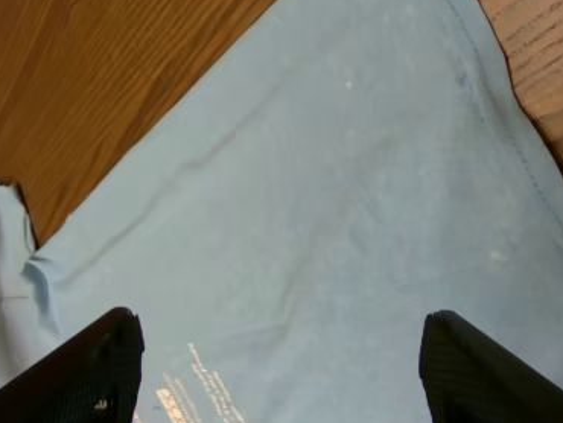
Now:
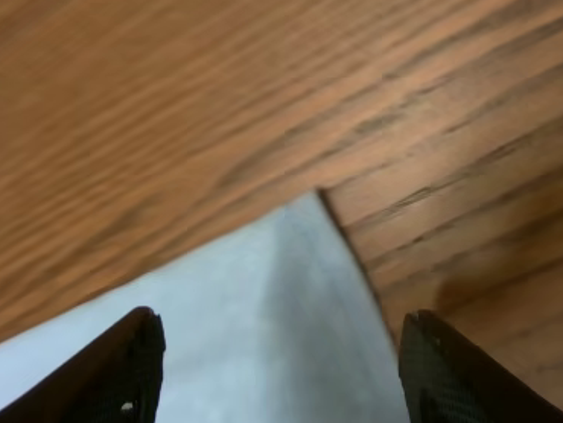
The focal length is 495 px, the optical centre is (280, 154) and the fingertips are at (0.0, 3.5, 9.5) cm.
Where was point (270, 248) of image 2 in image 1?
out of view
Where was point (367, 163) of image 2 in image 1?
out of view
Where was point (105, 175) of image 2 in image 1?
out of view
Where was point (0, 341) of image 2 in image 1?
[201, 75]
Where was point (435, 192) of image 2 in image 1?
out of view
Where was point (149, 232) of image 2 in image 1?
out of view
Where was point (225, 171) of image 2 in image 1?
out of view
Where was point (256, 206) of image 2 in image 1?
out of view
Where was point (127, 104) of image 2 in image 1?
out of view
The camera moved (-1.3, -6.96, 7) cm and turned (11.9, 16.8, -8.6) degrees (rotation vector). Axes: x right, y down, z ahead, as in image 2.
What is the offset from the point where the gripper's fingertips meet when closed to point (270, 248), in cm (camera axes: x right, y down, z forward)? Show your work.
Same point in image 1: out of view, so can't triangulate
Estimated depth ≈ 14.5 cm
Right of the camera = (x - centre x) * depth / focal length = (270 - 280) * 14.5 / 495 = -0.3 cm
Down from the camera = (y - centre y) * depth / focal length = (248 - 154) * 14.5 / 495 = 2.8 cm
From the fingertips = (right, down, depth) - fingertips = (-0.3, 2.8, 14.5) - (0.0, 3.5, 9.5) = (-0.3, -0.7, 5.0) cm
Would closing now pinch that exact spot? no
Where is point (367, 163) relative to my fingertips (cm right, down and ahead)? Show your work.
Same point in image 1: out of view, so can't triangulate
Estimated depth ≈ 13.5 cm
Right of the camera = (x - centre x) * depth / focal length = (367 - 280) * 13.5 / 495 = 2.4 cm
Down from the camera = (y - centre y) * depth / focal length = (163 - 154) * 13.5 / 495 = 0.2 cm
From the fingertips = (right, down, depth) - fingertips = (2.4, 0.2, 13.5) - (0.0, 3.5, 9.5) = (2.4, -3.3, 4.0) cm
Would closing now pinch that exact spot? no
